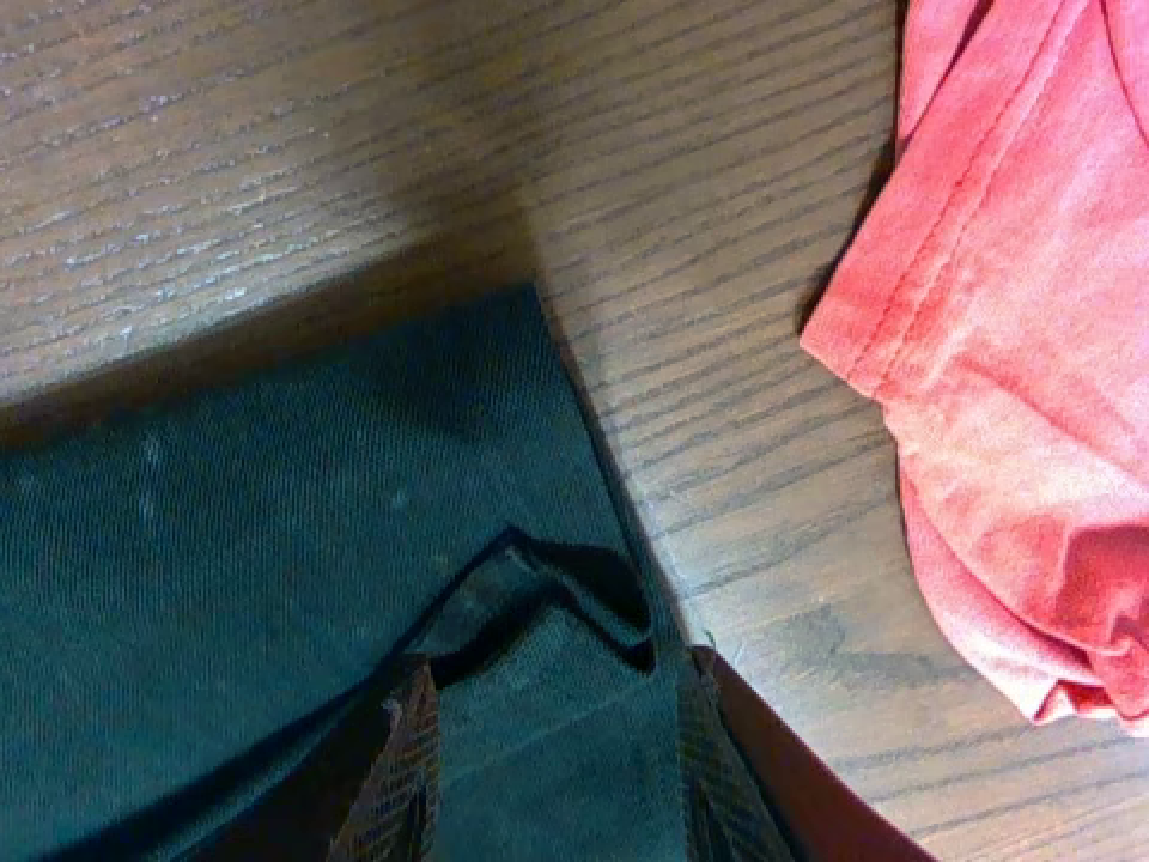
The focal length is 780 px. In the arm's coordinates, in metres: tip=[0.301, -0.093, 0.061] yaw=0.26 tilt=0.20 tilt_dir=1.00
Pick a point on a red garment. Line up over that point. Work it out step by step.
Red garment: at (1073, 310)
Spot straight below the gripper: (502, 498)
Gap right in the picture ≈ 0.121 m
Gap up in the picture ≈ 0.037 m
Picture right, in the arm's axes = (cos(yaw), sin(yaw)) = (cos(0.26), sin(0.26)) = (0.966, 0.257)
Picture up, in the arm's axes = (-sin(yaw), cos(yaw)) = (-0.257, 0.966)
Move = gap right · picture right + gap up · picture up = 0.121 · (0.966, 0.257) + 0.037 · (-0.257, 0.966) = (0.107, 0.067) m
Goal = tip + move = (0.301, -0.093) + (0.107, 0.067) = (0.408, -0.026) m
Length of the move = √(0.107² + 0.067²) = 0.126 m
Lined up already (within 0.02 m)? 0.126 ≥ 0.02, so no
